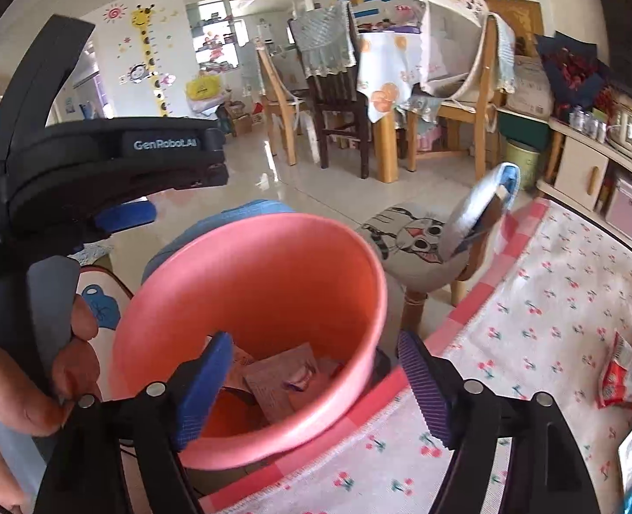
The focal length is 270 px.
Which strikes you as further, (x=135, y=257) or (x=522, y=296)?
(x=135, y=257)

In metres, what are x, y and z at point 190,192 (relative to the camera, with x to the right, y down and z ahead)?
(-0.924, -0.481, 1.798)

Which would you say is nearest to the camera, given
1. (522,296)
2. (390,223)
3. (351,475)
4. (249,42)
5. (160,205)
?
(351,475)

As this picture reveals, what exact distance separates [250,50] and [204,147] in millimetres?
1717

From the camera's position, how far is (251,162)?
1989 mm

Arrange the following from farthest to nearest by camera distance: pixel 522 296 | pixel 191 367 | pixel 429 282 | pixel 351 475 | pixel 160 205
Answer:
pixel 160 205 > pixel 429 282 > pixel 522 296 > pixel 351 475 > pixel 191 367

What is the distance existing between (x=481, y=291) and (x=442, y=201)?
3.511 ft

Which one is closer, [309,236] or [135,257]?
[309,236]

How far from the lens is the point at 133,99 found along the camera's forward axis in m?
2.038

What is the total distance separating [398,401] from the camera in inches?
5.92

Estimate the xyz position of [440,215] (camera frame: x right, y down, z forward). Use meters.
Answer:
(0.309, -0.105, 0.614)

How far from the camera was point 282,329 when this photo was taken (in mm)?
319

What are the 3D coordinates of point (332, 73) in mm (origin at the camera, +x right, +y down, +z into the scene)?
(72, -845, 1026)

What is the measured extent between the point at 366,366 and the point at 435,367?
0.186 ft

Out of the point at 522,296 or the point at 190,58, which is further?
the point at 190,58

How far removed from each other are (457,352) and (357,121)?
1.336 meters

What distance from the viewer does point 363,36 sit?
847mm

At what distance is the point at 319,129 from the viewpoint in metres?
1.468

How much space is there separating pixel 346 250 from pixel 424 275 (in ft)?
1.044

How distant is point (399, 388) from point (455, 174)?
4.857ft

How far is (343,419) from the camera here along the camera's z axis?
149 millimetres

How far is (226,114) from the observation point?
2.705m

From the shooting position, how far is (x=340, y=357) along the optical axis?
0.288 meters
